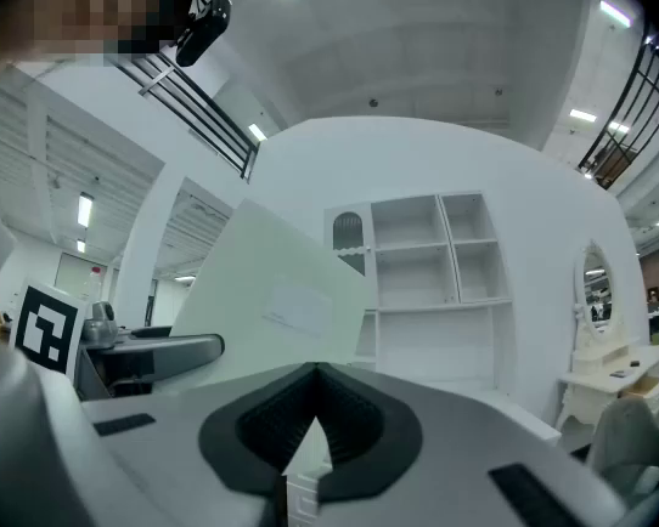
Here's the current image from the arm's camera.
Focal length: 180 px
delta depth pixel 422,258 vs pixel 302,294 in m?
approximately 0.85 m
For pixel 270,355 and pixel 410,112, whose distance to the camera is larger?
pixel 410,112
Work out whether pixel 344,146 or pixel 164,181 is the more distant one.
pixel 344,146
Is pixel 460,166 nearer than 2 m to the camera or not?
yes
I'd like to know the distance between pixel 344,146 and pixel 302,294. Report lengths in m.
approximately 1.94 m
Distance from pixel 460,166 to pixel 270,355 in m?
approximately 1.77 m
